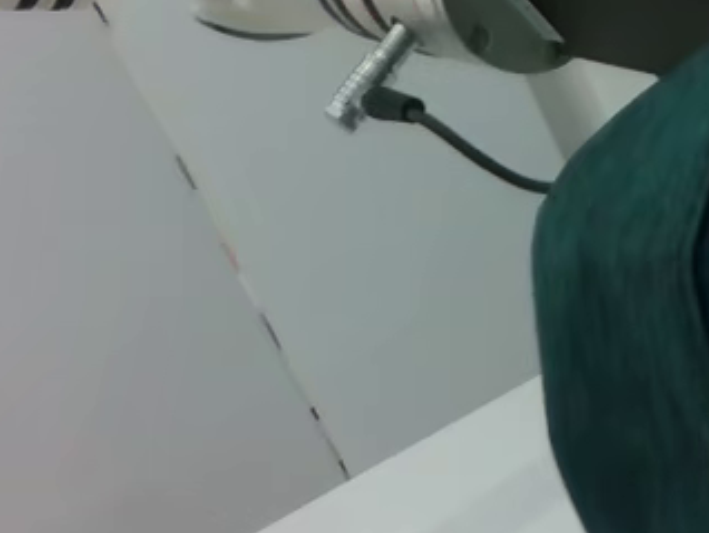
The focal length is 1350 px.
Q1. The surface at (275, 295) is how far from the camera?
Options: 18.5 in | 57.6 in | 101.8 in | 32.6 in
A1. 57.6 in

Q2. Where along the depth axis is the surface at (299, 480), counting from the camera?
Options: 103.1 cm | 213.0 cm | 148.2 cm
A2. 148.2 cm

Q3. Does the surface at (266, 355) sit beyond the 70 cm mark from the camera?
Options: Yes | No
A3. Yes

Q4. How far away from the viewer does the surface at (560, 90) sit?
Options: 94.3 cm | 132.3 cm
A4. 132.3 cm

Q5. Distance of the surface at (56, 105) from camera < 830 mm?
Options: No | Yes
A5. No

